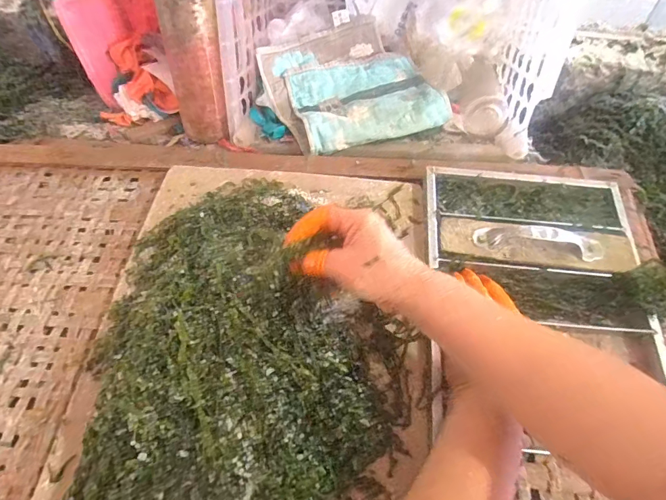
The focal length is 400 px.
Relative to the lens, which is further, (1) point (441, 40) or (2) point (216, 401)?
(1) point (441, 40)

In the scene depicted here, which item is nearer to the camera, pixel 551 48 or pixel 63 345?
pixel 63 345

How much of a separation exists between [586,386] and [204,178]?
0.474 meters

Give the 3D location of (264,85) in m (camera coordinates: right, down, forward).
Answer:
(-0.113, -0.270, 0.658)

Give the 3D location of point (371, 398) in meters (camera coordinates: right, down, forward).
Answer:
(0.037, 0.143, 0.384)

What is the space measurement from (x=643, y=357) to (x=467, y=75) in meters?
0.487

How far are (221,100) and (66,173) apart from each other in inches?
9.64

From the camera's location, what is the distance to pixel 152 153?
0.589m

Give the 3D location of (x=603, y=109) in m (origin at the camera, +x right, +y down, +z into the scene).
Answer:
(0.479, -0.249, 0.709)

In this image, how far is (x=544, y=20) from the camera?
0.551 m

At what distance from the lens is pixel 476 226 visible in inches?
18.81

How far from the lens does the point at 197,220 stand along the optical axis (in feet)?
1.511

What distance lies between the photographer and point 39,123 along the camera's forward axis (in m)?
0.650

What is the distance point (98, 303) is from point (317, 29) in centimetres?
55.1

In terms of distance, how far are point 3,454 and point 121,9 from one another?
722 millimetres

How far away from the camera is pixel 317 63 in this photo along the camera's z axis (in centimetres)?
67.9

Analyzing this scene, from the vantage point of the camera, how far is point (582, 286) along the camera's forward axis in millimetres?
457

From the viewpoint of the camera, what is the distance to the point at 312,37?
684mm

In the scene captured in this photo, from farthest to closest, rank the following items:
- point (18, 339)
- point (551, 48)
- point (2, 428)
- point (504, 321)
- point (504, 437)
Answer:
1. point (551, 48)
2. point (18, 339)
3. point (2, 428)
4. point (504, 437)
5. point (504, 321)

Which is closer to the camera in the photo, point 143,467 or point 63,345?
point 143,467

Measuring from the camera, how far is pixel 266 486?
0.318 m

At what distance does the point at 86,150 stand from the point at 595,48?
892 mm

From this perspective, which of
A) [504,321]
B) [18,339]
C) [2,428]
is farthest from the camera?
[18,339]
